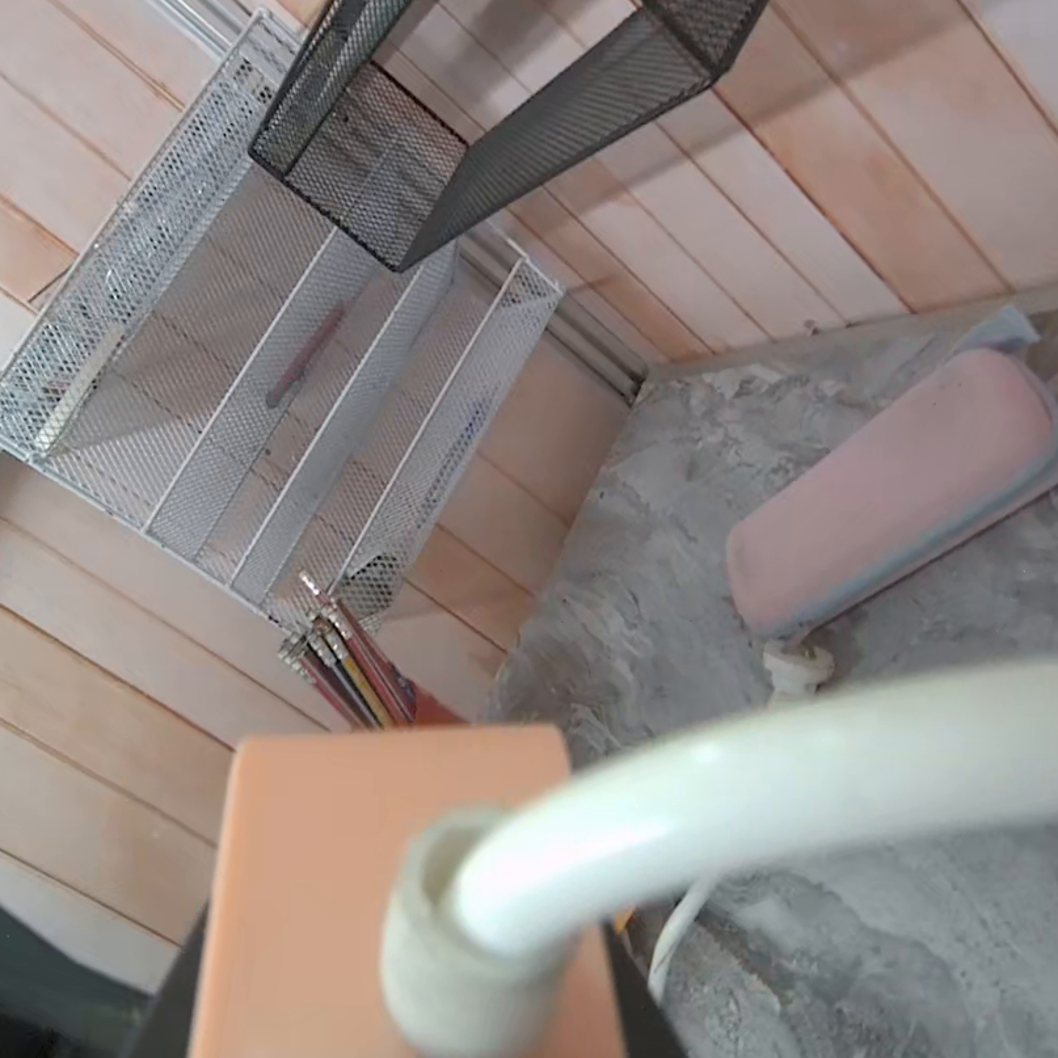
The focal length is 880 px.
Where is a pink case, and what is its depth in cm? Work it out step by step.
Pixel: (969, 446)
Opposite edges: (854, 434), (929, 561)
Span in the image = √((929 − 854)² + (561 − 434)²) = 147 px
Actual span ≈ 7.1 cm
Depth = focal length × actual span / span in the image = 880 × 7.1 / 147 = 42.5 cm
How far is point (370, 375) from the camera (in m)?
0.690
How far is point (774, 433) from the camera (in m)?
0.598
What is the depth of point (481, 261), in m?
0.736
